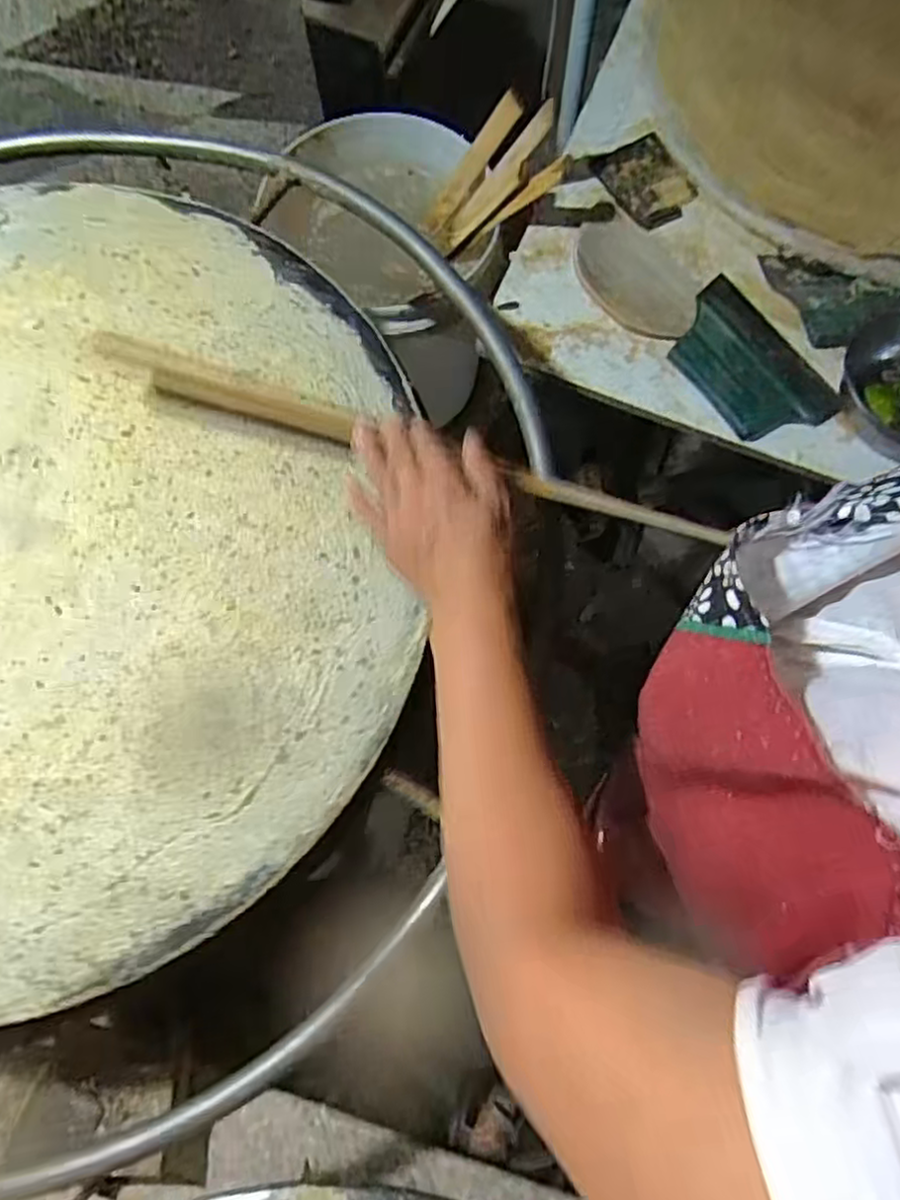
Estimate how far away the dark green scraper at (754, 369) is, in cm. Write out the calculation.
Edge pixels: (698, 293), (823, 424)
True size: about 19.4 cm
Size in the image = sqrt((823 - 698)^2 + (424 - 293)^2) = 181 px
Focal length: about 700 px
Distance = focal length * true size / size in the image = 700 * 19.4 / 181 = 75.0 cm
